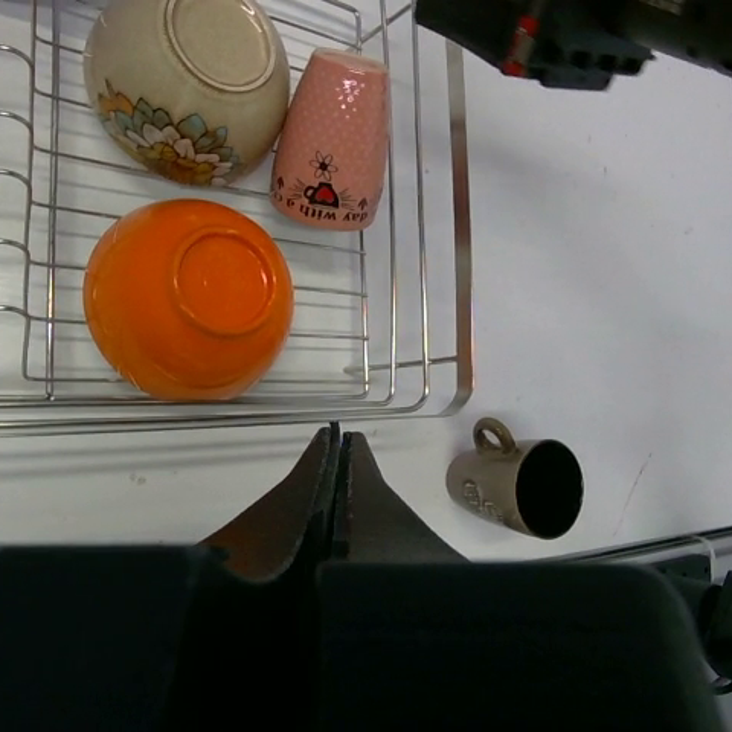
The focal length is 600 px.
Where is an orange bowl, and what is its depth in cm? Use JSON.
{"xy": [188, 281], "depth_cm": 29.0}
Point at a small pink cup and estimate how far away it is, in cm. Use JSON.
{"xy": [330, 163], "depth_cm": 33.2}
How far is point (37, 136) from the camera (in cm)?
33.3
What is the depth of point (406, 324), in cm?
45.7
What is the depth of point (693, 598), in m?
0.516
